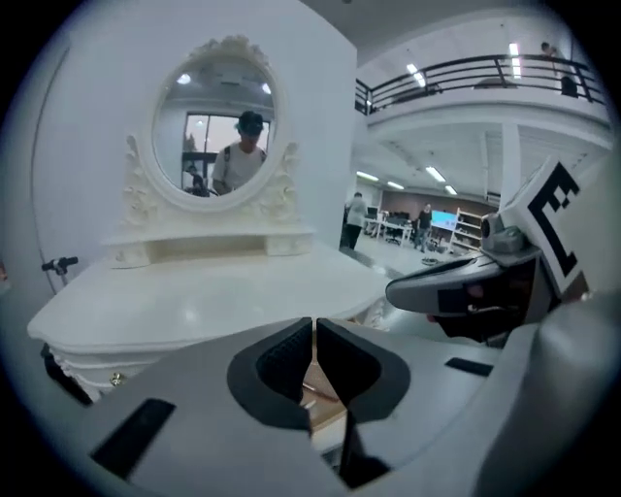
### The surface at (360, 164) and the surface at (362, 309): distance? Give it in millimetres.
Approximately 4898 mm

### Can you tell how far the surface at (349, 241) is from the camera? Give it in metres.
Approximately 3.679 m

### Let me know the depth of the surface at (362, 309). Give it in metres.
Approximately 0.292 m

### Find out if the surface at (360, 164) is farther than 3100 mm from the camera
Yes

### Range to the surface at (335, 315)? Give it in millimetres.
Approximately 259 mm

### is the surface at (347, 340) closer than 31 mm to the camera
No

